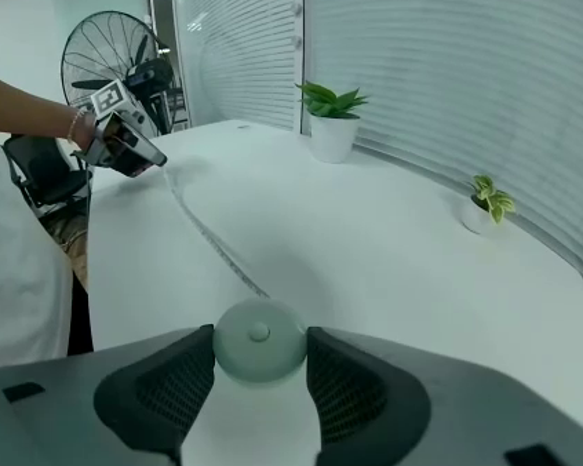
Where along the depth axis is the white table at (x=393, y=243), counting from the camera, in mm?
approx. 254 mm
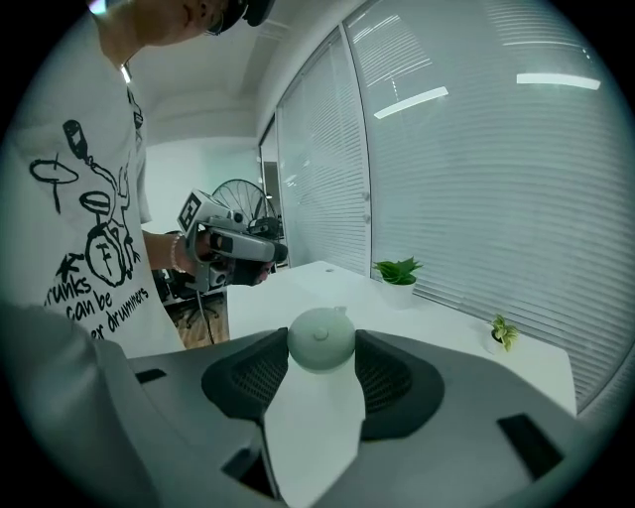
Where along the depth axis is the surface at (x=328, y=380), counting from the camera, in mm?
approx. 248 mm
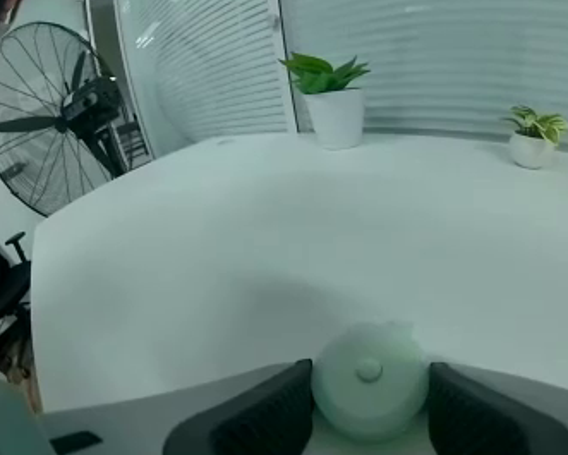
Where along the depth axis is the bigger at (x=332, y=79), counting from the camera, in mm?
approx. 374 mm
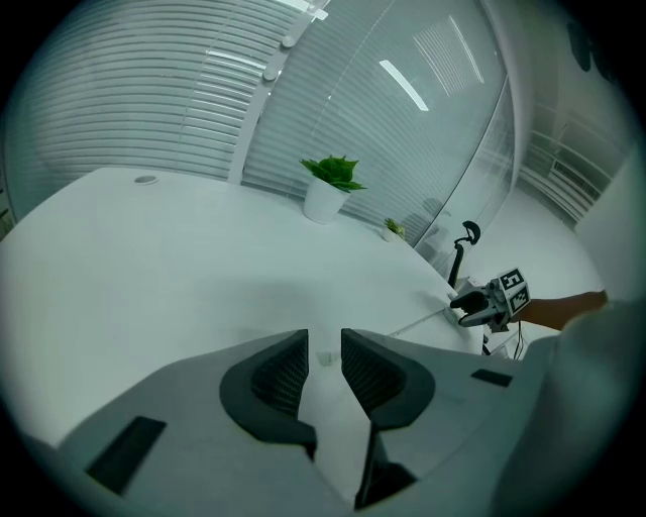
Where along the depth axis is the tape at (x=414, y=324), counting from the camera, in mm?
approx. 246 mm
